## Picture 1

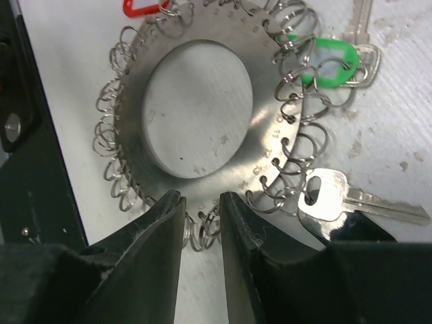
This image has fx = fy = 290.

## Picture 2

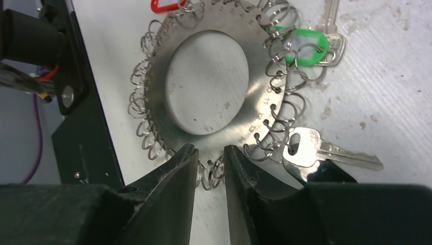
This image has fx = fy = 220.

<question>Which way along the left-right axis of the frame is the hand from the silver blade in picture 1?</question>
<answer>left</answer>
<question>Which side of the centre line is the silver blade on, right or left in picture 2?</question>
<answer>right</answer>
